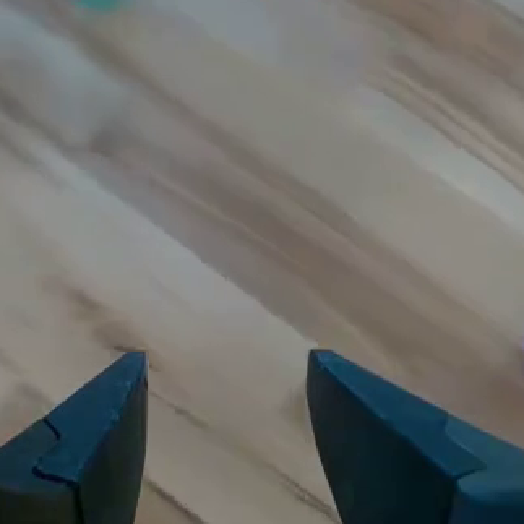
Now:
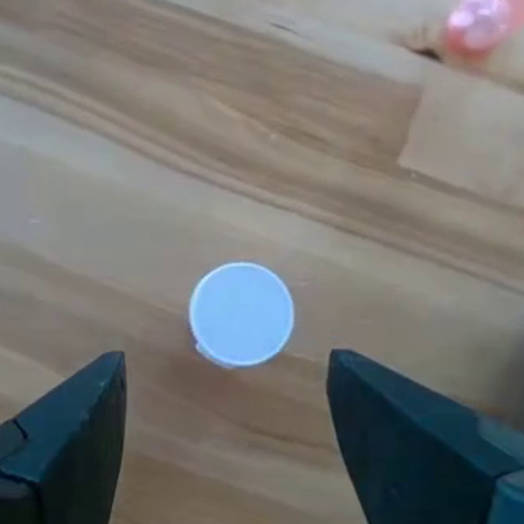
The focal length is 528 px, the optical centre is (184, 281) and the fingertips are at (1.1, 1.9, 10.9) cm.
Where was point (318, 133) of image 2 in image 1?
out of view
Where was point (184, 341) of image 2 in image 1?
[510, 363]
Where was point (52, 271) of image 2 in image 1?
[409, 271]
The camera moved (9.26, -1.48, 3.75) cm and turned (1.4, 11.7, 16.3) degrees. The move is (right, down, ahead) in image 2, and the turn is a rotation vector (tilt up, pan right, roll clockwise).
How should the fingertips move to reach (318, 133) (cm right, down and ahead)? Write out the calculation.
Match in image 1: out of view, so can't triangulate
Depth ~ 20.3 cm
Right of the camera = (x - centre x) * depth / focal length = (318 - 184) * 20.3 / 528 = 5.2 cm
Down from the camera = (y - centre y) * depth / focal length = (133 - 281) * 20.3 / 528 = -5.7 cm
Offset = (right, down, depth) - fingertips = (5.2, -5.7, 20.3) - (1.1, 1.9, 10.9) = (4.1, -7.6, 9.4) cm
Between the fingers? no
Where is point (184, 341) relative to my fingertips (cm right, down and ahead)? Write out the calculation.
Match in image 1: (510, 363)
Lens distortion: small
Without the rotation = (510, 363) rotated by (-1.4, -11.7, -16.3) degrees = (388, 296)
Parallax in x = 388 - 184 = 204 px
Pixels from centre = 388 - 184 = 204 px
Depth = (focal length * move right - pixels from centre * move ahead) / parallax = (528 * 9.26 - 204 * 3.75) / 204 = (4889.28 - 765) / 204 = 4124.28 / 204 = 20.2 cm
Right of the camera = (x - centre x) * depth / focal length = (184 - 184) * 20.2 / 528 = 0.0 cm
Down from the camera = (y - centre y) * depth / focal length = (341 - 281) * 20.2 / 528 = 2.3 cm
Offset = (right, down, depth) - fingertips = (0.0, 2.3, 20.2) - (1.1, 1.9, 10.9) = (-1.1, 0.4, 9.3) cm
Between the fingers? no
